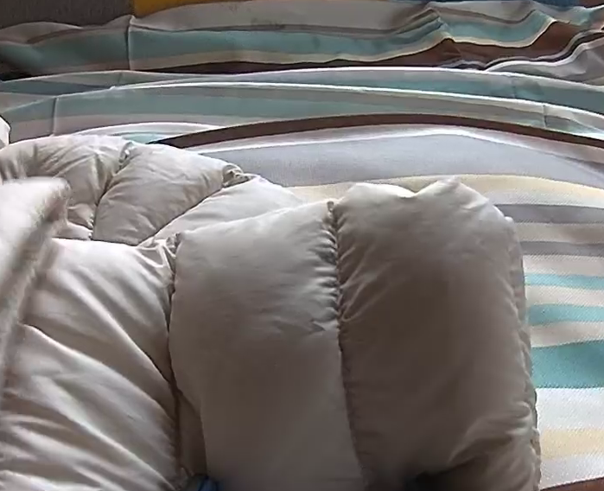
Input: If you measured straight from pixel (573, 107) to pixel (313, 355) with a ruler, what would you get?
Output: 519 mm
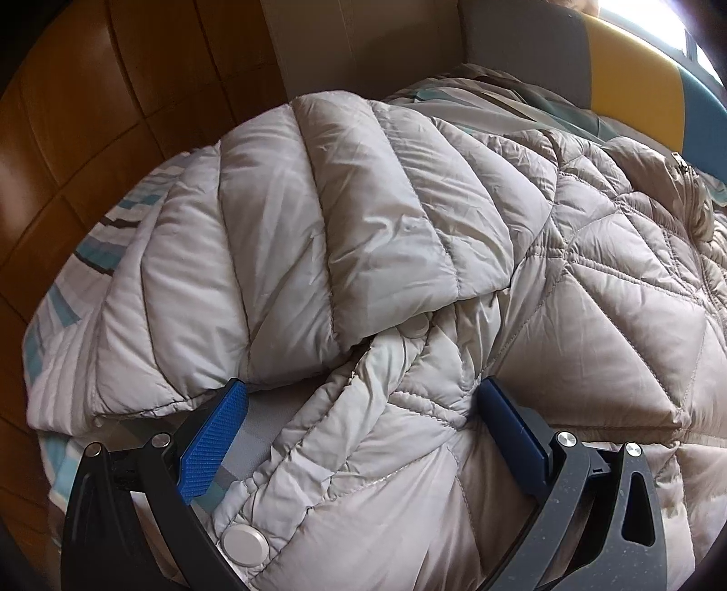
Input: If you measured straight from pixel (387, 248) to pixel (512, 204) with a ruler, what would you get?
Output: 75 mm
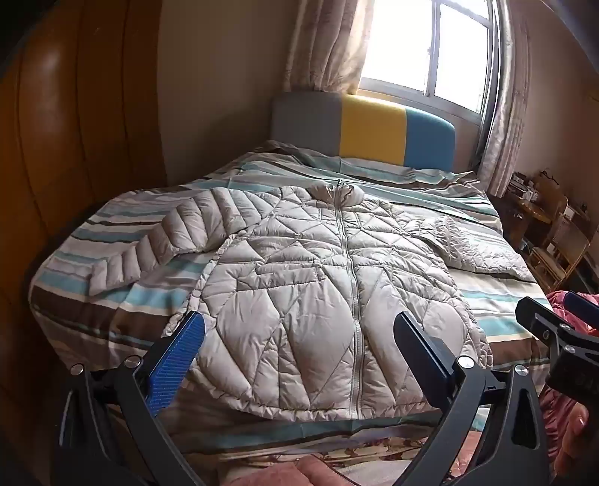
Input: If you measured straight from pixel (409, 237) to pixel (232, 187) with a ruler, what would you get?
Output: 602 mm
